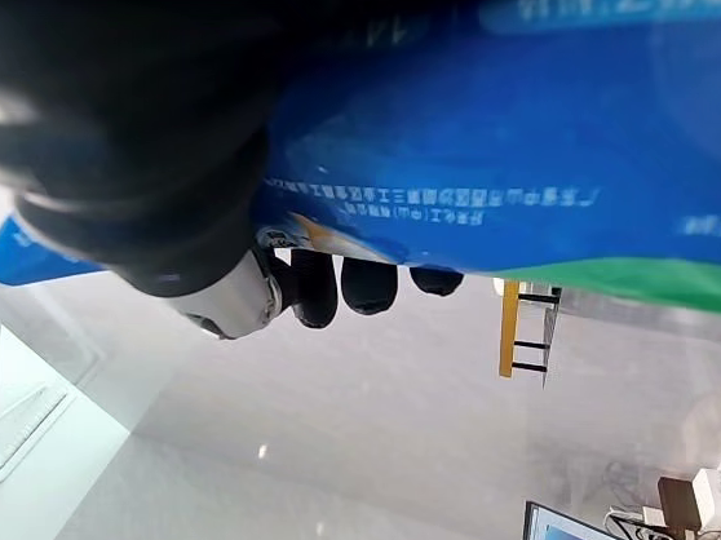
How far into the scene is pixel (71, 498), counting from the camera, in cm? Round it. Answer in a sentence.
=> Measured from the camera, pixel (71, 498) is 149 cm away.
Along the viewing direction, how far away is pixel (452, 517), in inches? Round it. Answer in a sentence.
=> The camera is separated from pixel (452, 517) by 45 in.
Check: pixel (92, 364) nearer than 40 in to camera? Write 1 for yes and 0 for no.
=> 0
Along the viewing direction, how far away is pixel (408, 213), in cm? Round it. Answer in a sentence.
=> Measured from the camera, pixel (408, 213) is 8 cm away.
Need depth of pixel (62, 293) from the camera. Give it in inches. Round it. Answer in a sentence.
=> The camera sees pixel (62, 293) at a depth of 40 in.
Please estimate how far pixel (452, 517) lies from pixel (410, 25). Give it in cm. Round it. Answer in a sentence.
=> The segment joining pixel (452, 517) and pixel (410, 25) has a length of 133 cm.
